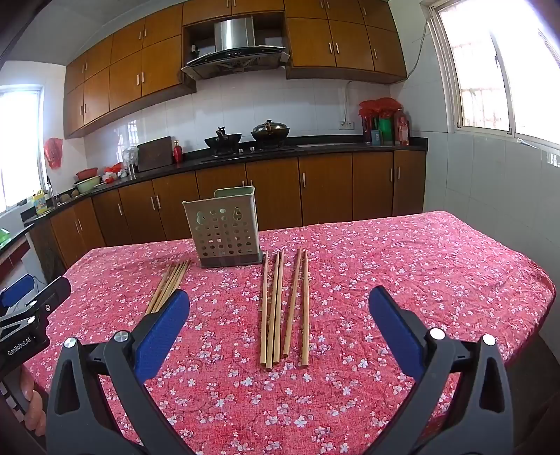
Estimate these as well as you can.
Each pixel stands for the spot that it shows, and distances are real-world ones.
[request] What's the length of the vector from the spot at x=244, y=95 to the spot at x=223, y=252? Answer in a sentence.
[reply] From the spot at x=244, y=95 to the spot at x=223, y=252 it is 190 cm.
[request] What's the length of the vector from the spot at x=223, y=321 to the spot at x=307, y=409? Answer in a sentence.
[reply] From the spot at x=223, y=321 to the spot at x=307, y=409 it is 17 cm.
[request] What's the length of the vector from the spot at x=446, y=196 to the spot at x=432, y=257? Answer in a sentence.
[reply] From the spot at x=446, y=196 to the spot at x=432, y=257 it is 146 cm.
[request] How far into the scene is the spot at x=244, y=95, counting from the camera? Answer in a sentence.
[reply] From where the picture was taken, the spot at x=244, y=95 is about 177 cm away.
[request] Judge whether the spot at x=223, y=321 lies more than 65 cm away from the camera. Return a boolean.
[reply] False
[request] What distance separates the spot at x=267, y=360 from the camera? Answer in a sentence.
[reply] From the lens, the spot at x=267, y=360 is about 22 cm away.
